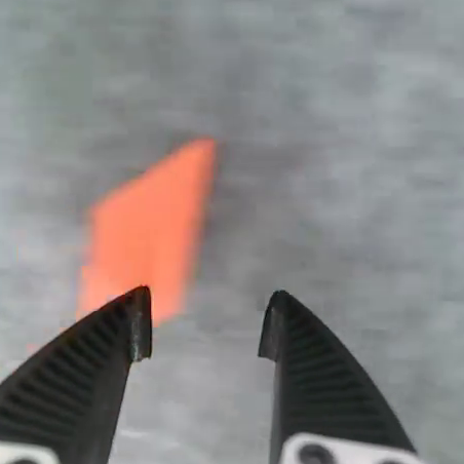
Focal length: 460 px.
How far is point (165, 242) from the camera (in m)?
0.130
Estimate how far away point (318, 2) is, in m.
0.103
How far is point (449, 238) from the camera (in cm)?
11.4
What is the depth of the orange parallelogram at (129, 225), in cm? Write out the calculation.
True size ≈ 3.2 cm
Edges: (88, 217), (200, 240)
Size in pixels = √((200 − 88)² + (240 − 217)²) = 114 px
Depth = focal length × true size ÷ size in pixels = 460 × 3.2 ÷ 114 = 12.9 cm
